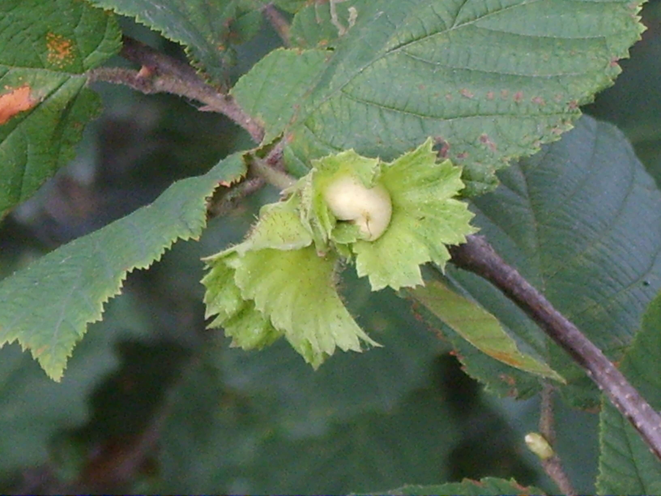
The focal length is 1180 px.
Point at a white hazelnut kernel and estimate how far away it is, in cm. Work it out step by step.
Location: (360, 205)
Endpoints: (329, 184), (388, 223)
Size in pixels = √((388 − 329)² + (223 − 184)²) = 71 px
Real size ≈ 1.3 cm
Distance = focal length × real size ÷ size in pixels = 1180 × 1.3 ÷ 71 = 21.6 cm
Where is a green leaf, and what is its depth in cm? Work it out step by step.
Location: (478, 328)
Endpoints: (420, 287), (564, 381)
Size in pixels = √((564 − 420)² + (381 − 287)²) = 172 px
Real size ≈ 3.3 cm
Distance = focal length × real size ÷ size in pixels = 1180 × 3.3 ÷ 172 = 22.6 cm
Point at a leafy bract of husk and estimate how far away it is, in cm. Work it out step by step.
Location: (321, 247)
Endpoints: (210, 326), (460, 173)
Size in pixels = √((460 − 210)² + (326 − 173)²) = 293 px
Real size ≈ 5.4 cm
Distance = focal length × real size ÷ size in pixels = 1180 × 5.4 ÷ 293 = 21.7 cm
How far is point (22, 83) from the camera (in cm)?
25.2
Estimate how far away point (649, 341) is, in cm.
26.1
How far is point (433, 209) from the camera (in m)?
0.216
